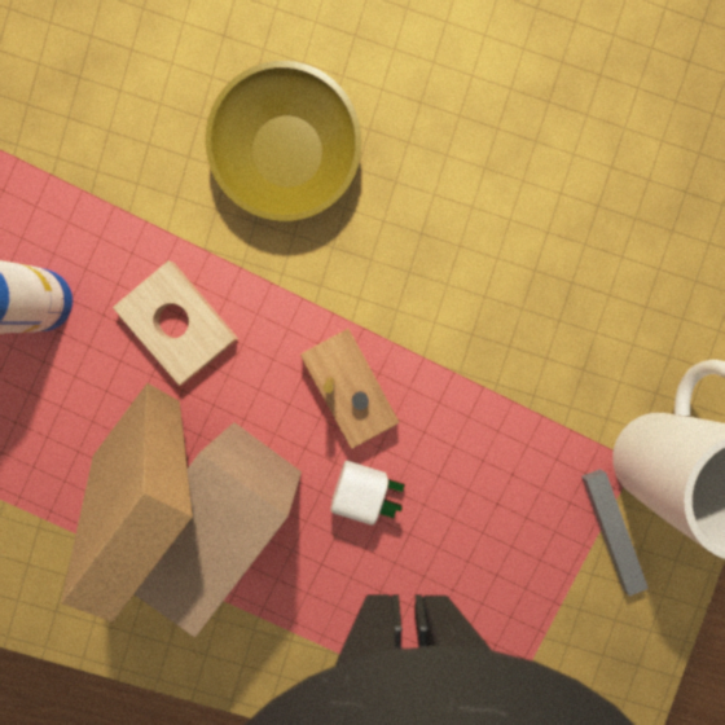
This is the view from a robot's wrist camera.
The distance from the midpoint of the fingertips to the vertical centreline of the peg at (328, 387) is 4.0 centimeters.
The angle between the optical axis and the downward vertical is 4 deg.
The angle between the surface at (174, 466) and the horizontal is 90 deg.
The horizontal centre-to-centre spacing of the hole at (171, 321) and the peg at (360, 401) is 15.3 centimeters.
